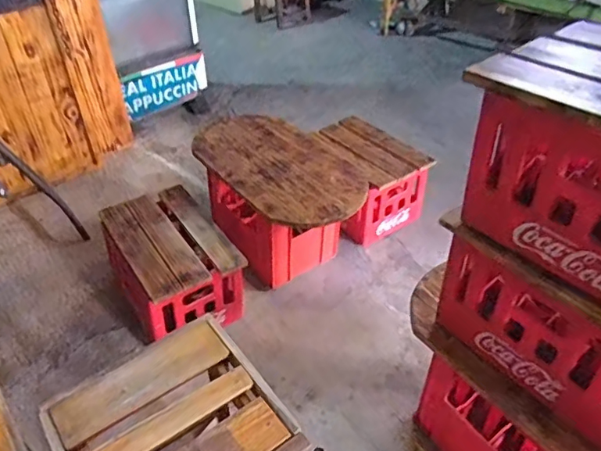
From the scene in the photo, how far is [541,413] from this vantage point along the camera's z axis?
0.935m

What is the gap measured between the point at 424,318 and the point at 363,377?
377 mm

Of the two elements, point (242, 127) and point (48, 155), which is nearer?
point (242, 127)

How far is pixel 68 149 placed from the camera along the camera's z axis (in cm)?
199.5

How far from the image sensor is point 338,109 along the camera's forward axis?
242.7cm

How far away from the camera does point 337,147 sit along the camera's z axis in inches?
71.66

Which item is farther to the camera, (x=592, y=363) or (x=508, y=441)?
(x=508, y=441)

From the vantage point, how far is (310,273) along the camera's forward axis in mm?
1706

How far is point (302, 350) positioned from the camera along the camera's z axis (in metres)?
1.426

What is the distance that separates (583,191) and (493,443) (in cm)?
64.3

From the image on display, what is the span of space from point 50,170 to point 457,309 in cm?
170.2

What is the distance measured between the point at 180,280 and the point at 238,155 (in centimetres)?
49.3

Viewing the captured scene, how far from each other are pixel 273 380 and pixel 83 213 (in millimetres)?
979

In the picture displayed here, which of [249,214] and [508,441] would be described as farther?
[249,214]

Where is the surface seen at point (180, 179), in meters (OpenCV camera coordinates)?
(-0.496, -0.189, 2.037)

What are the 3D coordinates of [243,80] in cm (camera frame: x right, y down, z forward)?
(-30.9, -78.2, 269.2)

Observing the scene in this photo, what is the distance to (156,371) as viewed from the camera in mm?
924

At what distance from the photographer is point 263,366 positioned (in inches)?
56.73

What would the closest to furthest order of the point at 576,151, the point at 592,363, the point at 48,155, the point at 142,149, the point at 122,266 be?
the point at 576,151, the point at 592,363, the point at 122,266, the point at 48,155, the point at 142,149

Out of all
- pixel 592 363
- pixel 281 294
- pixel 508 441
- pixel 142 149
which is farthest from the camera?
pixel 142 149

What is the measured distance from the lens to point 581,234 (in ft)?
2.682

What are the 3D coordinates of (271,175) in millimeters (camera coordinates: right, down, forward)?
(-89, -152, 1523)

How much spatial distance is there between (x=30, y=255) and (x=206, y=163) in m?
0.733
